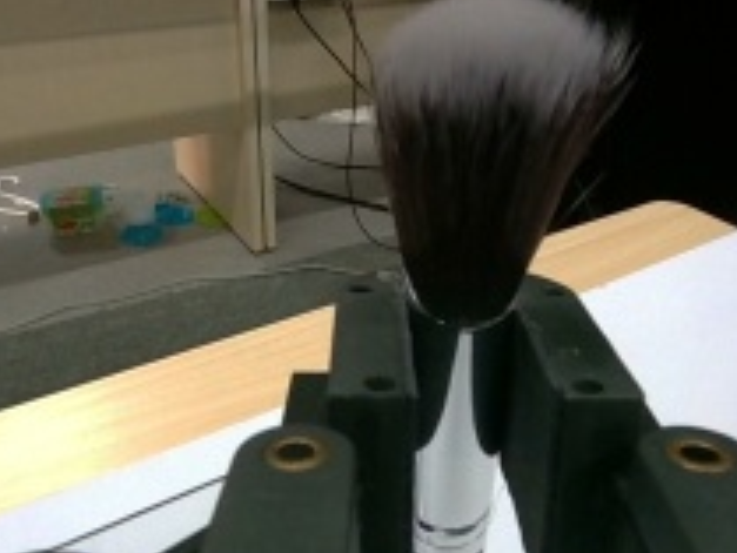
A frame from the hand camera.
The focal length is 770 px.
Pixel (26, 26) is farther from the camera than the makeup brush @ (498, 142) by 1.37 m.
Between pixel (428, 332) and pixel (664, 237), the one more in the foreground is pixel (428, 332).
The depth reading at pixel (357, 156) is 2.34 m.
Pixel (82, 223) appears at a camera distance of 2.04 m.
